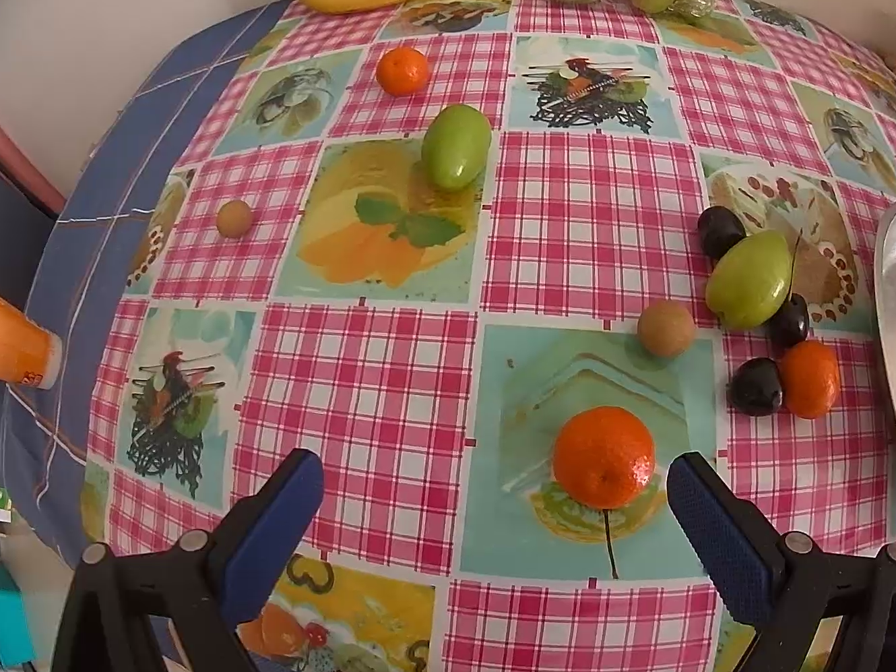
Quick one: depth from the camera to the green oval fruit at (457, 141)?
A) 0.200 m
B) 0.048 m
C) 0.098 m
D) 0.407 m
A)
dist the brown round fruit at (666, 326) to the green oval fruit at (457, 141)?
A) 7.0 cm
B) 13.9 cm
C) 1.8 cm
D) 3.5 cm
B)
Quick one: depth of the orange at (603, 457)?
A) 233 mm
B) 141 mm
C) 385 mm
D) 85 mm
B)
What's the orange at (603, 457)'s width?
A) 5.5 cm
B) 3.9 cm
B)
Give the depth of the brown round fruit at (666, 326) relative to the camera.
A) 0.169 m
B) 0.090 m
A)
